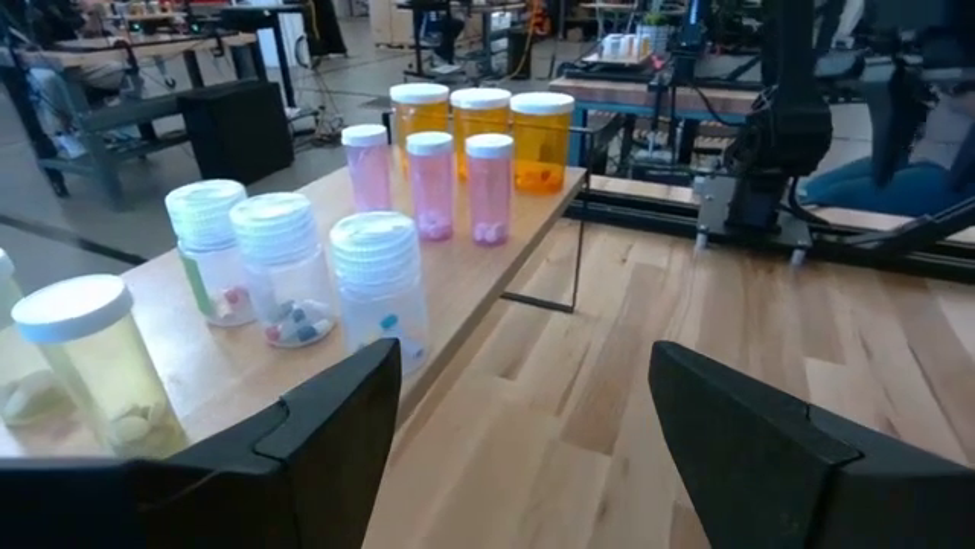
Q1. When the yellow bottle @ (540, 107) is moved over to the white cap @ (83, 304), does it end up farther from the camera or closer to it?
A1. closer

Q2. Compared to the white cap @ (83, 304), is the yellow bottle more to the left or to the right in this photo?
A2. right

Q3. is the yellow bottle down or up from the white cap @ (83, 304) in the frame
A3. up

